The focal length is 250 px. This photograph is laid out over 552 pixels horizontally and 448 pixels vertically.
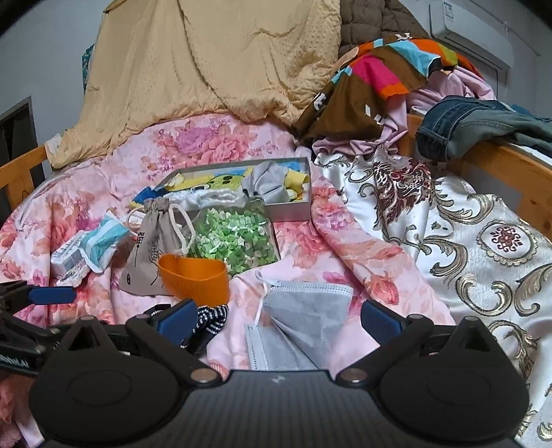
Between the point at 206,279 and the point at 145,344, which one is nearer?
the point at 145,344

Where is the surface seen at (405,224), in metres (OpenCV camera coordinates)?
(0.173, -0.020, 0.321)

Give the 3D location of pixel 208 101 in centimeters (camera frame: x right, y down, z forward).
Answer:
(-24.5, -47.4, 76.5)

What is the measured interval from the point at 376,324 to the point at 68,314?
33.7 centimetres

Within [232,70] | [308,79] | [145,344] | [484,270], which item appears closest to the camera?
[145,344]

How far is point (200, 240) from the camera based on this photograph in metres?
0.340

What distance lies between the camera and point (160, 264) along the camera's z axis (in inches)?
11.28

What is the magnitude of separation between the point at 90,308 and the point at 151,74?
0.938 m

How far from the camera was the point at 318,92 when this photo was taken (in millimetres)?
725

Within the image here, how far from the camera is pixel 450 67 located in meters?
0.467

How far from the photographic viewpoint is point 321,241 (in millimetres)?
396

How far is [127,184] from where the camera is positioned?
0.593m

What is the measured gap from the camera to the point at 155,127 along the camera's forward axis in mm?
744

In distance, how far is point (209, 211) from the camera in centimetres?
38.8

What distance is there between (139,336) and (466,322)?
0.114 meters

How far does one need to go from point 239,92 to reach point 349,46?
0.408m

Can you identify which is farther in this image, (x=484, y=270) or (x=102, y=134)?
(x=102, y=134)

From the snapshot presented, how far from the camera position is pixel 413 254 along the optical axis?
27.4cm

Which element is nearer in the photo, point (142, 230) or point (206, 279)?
point (206, 279)

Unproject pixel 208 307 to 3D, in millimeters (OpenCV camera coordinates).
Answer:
(-76, 73, 260)

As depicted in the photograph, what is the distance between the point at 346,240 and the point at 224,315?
20.1 centimetres

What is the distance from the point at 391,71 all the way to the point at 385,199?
1.242 feet

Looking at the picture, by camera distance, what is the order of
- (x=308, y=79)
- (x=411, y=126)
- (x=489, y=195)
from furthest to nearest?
(x=308, y=79), (x=411, y=126), (x=489, y=195)
